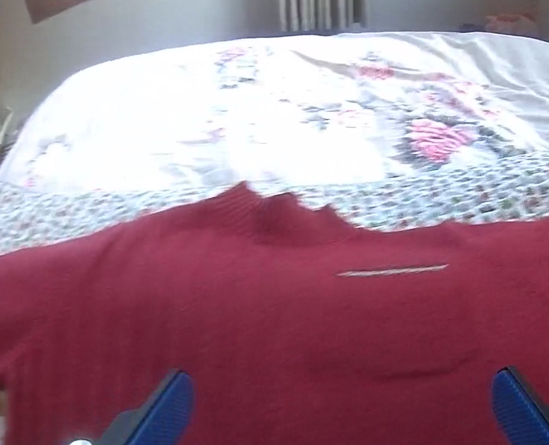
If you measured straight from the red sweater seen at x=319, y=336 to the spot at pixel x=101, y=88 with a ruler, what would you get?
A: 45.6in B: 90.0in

A: 45.6in

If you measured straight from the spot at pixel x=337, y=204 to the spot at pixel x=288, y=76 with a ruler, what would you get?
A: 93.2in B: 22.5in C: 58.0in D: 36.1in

B: 22.5in

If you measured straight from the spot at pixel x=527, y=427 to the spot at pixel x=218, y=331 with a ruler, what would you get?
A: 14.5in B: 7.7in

B: 7.7in

